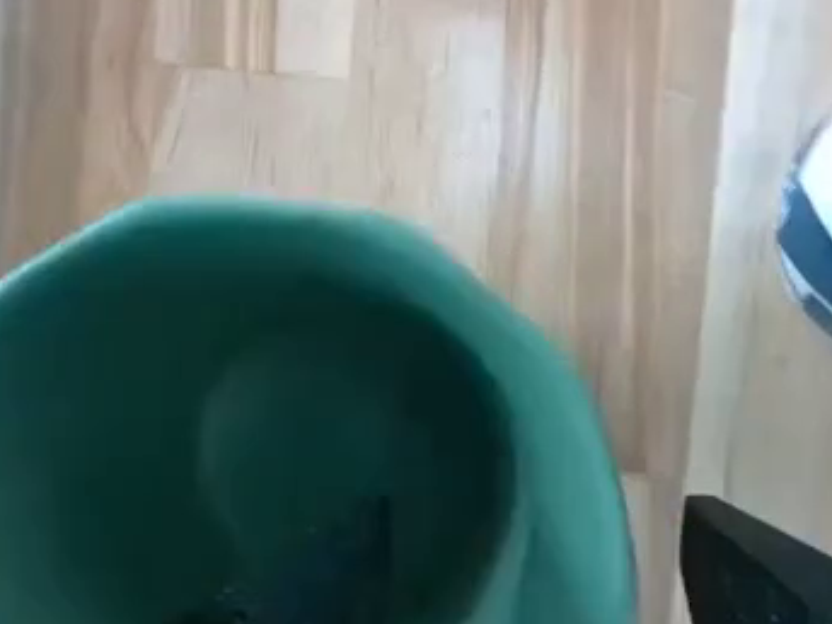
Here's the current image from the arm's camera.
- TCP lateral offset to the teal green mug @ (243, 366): 6.1 cm left
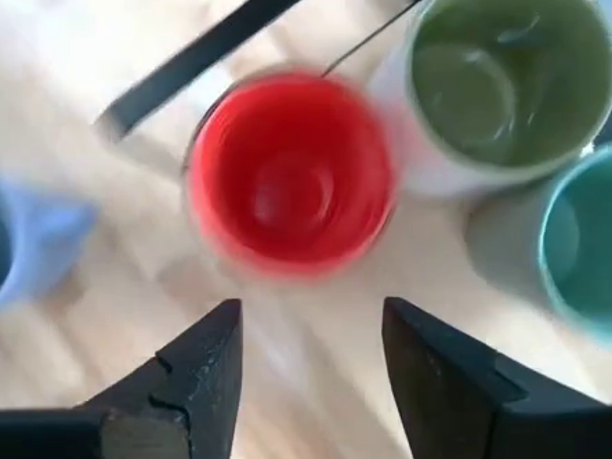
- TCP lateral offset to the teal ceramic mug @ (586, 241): 17.8 cm right
